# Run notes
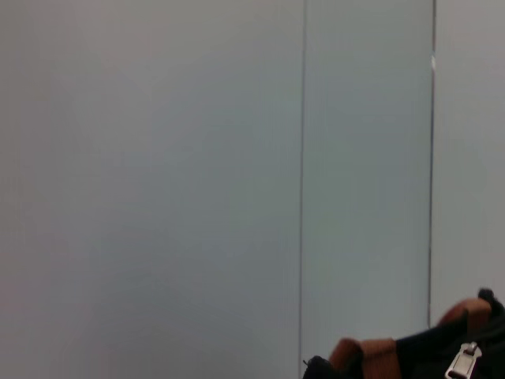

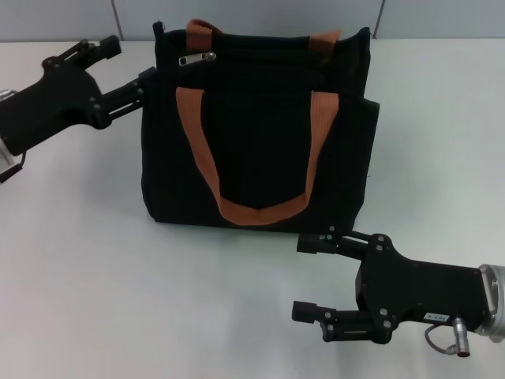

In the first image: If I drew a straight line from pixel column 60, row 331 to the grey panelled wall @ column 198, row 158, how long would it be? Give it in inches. 8.6 in
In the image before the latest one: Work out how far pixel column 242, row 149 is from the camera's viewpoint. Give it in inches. 22.4 in
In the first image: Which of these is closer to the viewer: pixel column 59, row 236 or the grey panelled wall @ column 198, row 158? pixel column 59, row 236
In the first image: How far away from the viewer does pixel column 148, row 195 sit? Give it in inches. 18.9 in
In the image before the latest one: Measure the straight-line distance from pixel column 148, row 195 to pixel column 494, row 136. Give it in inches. 24.6 in
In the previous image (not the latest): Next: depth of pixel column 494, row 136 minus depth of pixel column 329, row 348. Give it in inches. 5.0 in
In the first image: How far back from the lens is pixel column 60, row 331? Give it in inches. 16.9 in
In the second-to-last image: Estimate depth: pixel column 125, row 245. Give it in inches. 18.3 in
